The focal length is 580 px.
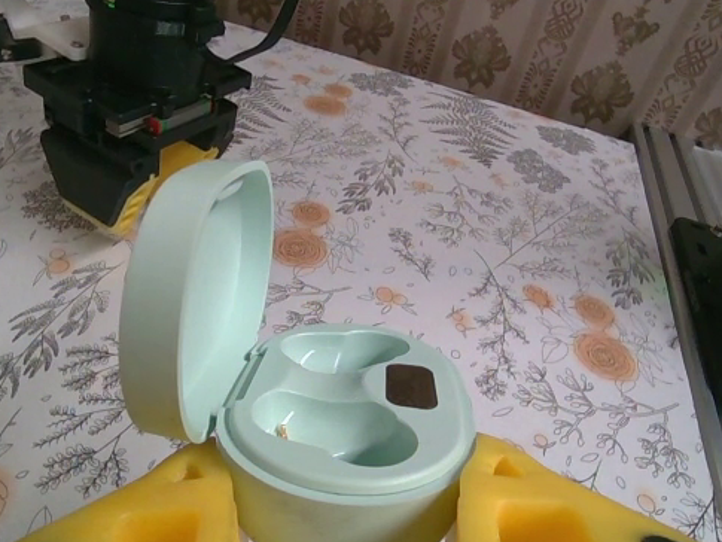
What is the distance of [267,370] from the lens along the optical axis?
10.1 cm

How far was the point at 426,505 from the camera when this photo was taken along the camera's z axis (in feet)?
0.247

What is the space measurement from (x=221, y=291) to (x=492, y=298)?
0.295 metres

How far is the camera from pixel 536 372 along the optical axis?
338 mm

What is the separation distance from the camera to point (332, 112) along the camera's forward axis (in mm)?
535

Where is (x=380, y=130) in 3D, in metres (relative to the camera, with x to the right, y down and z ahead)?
(0.017, -0.128, 0.528)

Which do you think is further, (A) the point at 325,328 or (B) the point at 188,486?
(A) the point at 325,328

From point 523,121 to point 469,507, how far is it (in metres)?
0.589

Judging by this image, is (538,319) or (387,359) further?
(538,319)

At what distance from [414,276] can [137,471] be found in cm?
20.6

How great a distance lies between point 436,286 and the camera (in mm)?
378

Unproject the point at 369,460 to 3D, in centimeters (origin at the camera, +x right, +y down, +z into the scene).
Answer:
(0.1, 2.9, 8.8)

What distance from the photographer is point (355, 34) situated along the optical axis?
694 millimetres

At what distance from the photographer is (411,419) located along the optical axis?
0.089 meters

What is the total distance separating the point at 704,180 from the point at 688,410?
0.334 meters

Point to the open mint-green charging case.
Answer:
(344, 448)

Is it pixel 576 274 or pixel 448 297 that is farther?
pixel 576 274

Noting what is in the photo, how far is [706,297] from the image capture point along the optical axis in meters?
0.412
